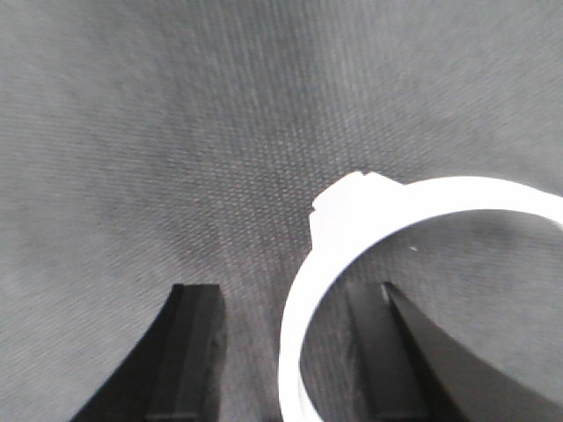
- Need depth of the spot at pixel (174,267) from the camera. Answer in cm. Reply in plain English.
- The z-distance from the camera to the spot at pixel (174,267) is 14.8 cm.
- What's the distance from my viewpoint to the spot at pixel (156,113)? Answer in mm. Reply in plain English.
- The spot at pixel (156,113) lies at roughly 137 mm from the camera.
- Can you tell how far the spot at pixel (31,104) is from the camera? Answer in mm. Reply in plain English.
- Relative to the camera, the spot at pixel (31,104) sits at a depth of 139 mm.
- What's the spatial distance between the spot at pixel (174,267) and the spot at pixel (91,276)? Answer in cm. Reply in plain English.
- The 3D distance between the spot at pixel (174,267) and the spot at pixel (91,276) comes to 2.9 cm.
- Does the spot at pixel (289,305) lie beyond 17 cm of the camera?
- no
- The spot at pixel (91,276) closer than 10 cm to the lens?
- no
